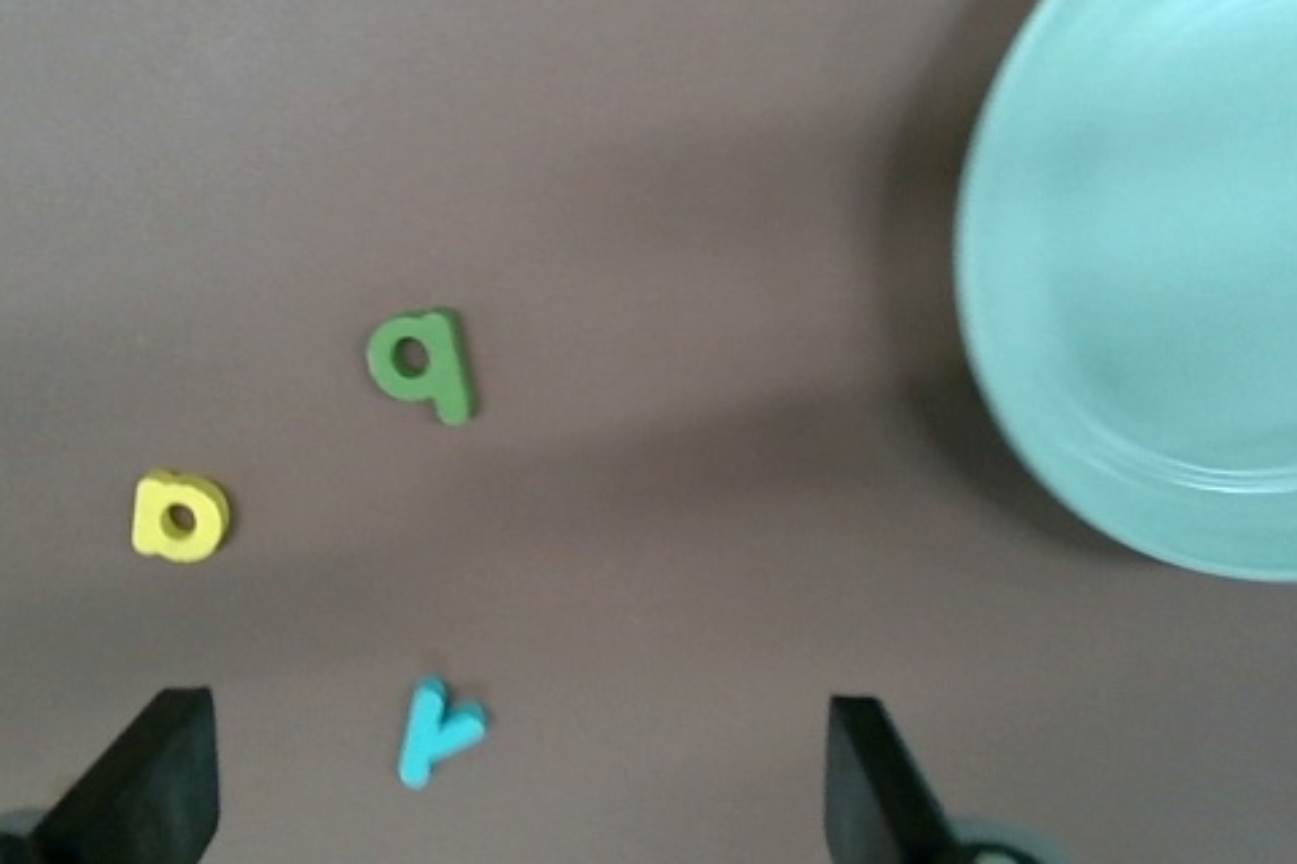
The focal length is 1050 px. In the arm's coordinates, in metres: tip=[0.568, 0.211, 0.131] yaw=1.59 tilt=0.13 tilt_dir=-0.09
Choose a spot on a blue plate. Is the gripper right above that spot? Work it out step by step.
Blue plate: at (1204, 213)
Going straight down, the gripper lands at: (562, 433)
Offset right in the picture ≈ 0.172 m
Offset up in the picture ≈ 0.062 m
Picture right, in the arm's axes = (cos(yaw), sin(yaw)) = (cos(1.59), sin(1.59)) = (-0.019, 1.000)
Picture up, in the arm's axes = (-sin(yaw), cos(yaw)) = (-1.000, -0.019)
Move = offset right · picture right + offset up · picture up = 0.172 · (-0.019, 1.000) + 0.062 · (-1.000, -0.019) = (-0.065, 0.171) m
Target = tip + move = (0.568, 0.211) + (-0.065, 0.171) = (0.503, 0.382) m
Distance to move = √((-0.065)² + 0.171²) = 0.183 m
Lined up (within 0.02 m)? 0.183 ≥ 0.02, so no
